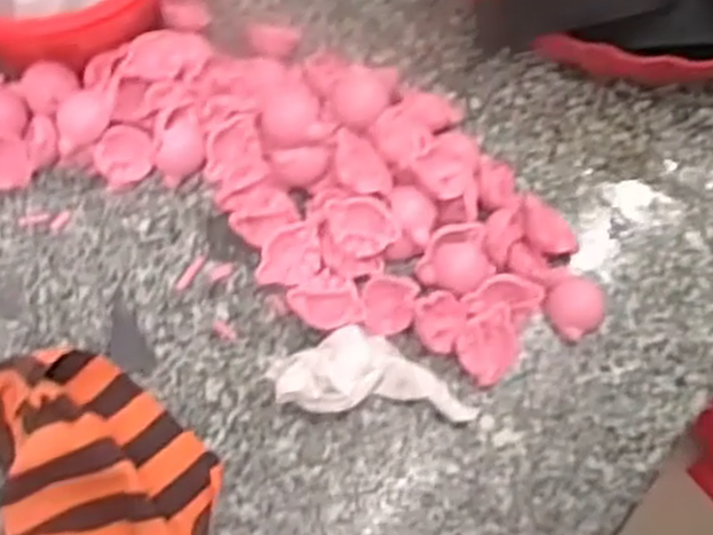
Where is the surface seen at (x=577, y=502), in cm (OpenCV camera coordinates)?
(10.3, 11.1, 42.8)

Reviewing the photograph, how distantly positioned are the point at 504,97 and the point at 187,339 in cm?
22.3

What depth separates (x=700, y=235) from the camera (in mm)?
488

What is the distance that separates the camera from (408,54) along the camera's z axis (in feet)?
1.698

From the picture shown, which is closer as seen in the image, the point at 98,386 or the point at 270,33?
the point at 98,386

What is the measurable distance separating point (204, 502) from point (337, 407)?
0.075 meters

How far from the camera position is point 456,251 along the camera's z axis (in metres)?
0.451

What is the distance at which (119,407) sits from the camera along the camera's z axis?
0.421 m

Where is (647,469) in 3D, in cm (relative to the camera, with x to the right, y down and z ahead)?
(13.9, 9.7, 43.8)

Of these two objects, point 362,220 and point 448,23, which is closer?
point 362,220

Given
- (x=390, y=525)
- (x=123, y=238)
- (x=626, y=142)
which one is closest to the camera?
(x=390, y=525)

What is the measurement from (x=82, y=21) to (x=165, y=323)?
15.9 cm

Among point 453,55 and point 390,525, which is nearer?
point 390,525

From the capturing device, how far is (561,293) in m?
0.457

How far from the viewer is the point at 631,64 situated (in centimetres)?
47.6

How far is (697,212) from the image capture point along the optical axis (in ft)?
1.623

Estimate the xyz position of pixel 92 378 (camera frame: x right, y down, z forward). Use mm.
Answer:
(-126, 53, 422)

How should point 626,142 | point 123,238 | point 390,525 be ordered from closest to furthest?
point 390,525 < point 123,238 < point 626,142

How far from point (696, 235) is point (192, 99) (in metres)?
0.275

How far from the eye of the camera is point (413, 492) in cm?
42.3

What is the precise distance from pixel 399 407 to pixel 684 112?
239mm

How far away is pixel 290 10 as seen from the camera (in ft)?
1.723

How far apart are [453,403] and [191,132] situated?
19.0 centimetres
